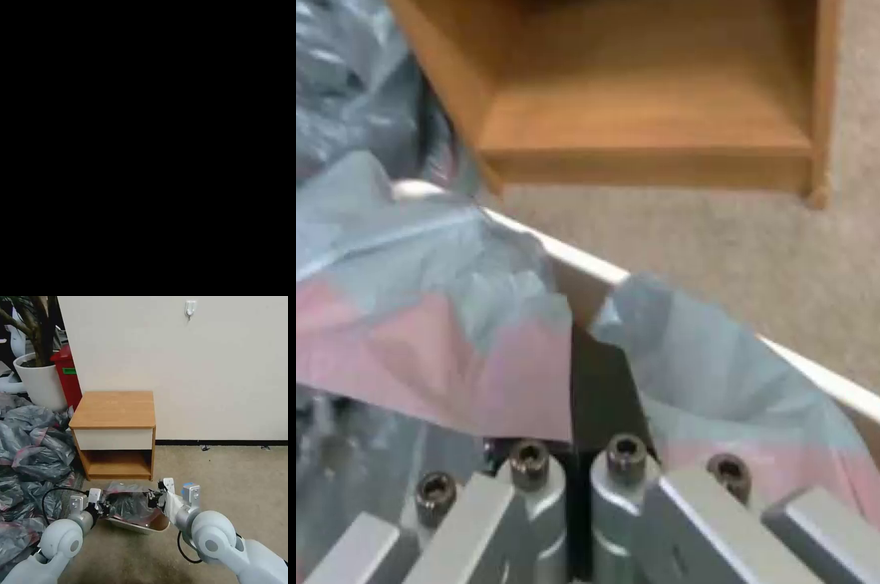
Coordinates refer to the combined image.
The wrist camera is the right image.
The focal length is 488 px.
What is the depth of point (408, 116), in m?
0.69
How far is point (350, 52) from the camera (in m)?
0.64
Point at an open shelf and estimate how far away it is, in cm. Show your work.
Location: (651, 118)
Edges: (425, 68), (837, 68)
Size in the image = 837 - 425 = 412 px
True size ≈ 40.7 cm
Depth = focal length × true size / size in the image = 488 × 40.7 / 412 = 48.2 cm
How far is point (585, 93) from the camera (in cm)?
58.7
